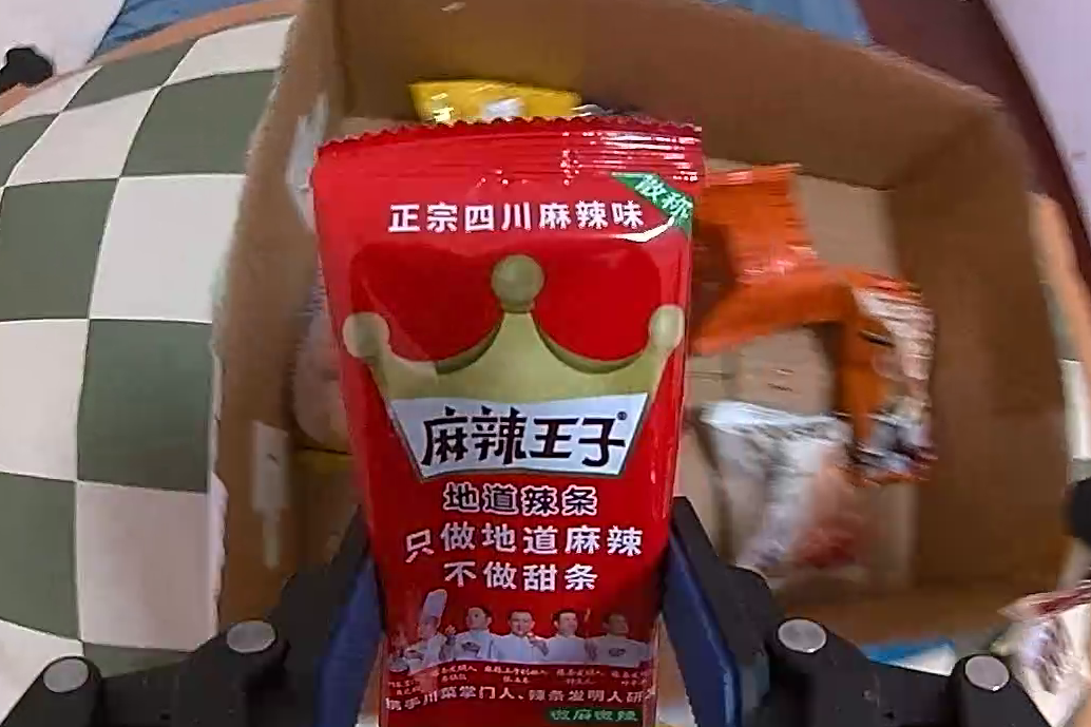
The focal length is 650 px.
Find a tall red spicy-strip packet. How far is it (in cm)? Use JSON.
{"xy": [506, 271], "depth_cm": 8.7}
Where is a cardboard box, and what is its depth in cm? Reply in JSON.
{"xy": [770, 91], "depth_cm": 27.0}
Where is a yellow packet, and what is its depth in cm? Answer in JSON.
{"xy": [442, 100], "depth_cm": 26.7}
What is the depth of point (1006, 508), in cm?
24.5
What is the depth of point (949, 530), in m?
0.28
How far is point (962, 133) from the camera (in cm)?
27.6
